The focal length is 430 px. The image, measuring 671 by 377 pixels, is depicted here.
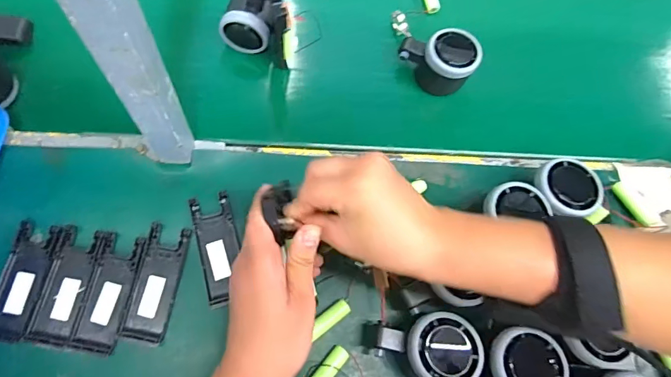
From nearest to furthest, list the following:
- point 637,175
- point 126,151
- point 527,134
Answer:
point 126,151
point 637,175
point 527,134

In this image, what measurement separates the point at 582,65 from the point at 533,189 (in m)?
1.021

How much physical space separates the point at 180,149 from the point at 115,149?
97mm

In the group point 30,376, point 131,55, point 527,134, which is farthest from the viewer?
point 527,134

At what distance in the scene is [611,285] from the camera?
0.266 metres

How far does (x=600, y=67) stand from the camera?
1.223m

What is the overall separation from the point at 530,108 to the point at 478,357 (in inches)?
49.27

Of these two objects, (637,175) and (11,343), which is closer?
(11,343)

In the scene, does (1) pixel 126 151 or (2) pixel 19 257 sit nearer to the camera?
(2) pixel 19 257

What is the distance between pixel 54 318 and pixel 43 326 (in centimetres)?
1.0

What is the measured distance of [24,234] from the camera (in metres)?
0.382

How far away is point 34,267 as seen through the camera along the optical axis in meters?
0.375

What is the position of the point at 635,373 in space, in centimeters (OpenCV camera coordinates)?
(23.7, 14.7, 38.1)

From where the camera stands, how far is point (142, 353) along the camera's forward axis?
36.4cm

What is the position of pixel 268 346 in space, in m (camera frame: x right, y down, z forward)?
(-0.044, 0.100, 0.275)

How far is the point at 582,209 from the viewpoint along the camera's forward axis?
0.419m

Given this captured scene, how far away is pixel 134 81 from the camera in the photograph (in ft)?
0.922

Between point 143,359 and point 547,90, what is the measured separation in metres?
1.359

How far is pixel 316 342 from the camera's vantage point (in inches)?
15.20

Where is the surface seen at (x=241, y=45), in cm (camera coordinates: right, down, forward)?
(-11.3, -16.9, 49.0)

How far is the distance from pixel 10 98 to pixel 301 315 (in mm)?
412

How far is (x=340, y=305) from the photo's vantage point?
398 mm

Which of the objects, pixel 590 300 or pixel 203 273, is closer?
pixel 590 300
